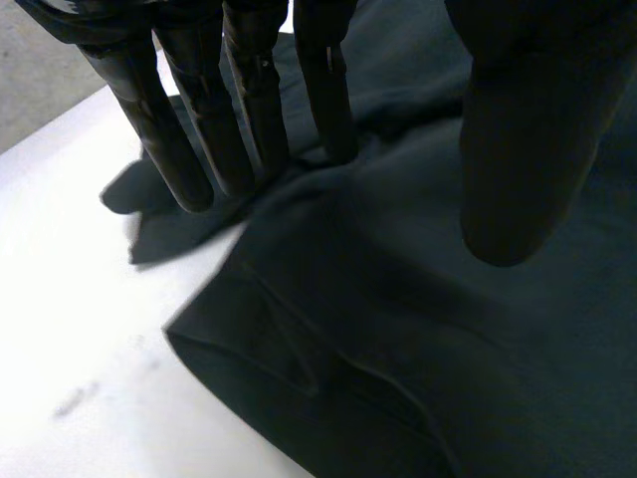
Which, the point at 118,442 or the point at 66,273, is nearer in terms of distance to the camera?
the point at 118,442

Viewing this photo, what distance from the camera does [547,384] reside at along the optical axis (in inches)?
5.32

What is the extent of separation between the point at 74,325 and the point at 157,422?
0.115 meters

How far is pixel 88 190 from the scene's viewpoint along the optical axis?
0.391 metres

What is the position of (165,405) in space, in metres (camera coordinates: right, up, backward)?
(-0.075, -0.080, -0.190)

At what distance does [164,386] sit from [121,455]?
0.111 ft

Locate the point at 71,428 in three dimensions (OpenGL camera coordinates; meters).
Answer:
(-0.129, -0.097, -0.201)

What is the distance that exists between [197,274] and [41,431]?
0.115 m

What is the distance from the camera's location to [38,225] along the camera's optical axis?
14.84 inches

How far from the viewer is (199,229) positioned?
10.53 inches

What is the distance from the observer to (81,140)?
507 millimetres

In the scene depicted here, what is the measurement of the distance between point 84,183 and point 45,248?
9.4 cm

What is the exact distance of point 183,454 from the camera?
17.0 cm

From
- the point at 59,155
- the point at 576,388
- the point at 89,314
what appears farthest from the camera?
the point at 59,155

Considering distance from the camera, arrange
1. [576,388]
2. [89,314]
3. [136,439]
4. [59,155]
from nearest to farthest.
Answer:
[576,388]
[136,439]
[89,314]
[59,155]

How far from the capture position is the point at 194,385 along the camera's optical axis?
0.191m

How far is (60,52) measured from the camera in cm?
59.5

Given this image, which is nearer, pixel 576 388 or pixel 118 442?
pixel 576 388

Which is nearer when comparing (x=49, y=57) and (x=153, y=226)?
(x=153, y=226)

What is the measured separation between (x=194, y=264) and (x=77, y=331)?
8.8cm

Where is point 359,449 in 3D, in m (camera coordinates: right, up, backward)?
(0.015, -0.079, -0.147)

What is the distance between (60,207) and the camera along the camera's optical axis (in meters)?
0.387

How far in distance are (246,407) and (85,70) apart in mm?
666
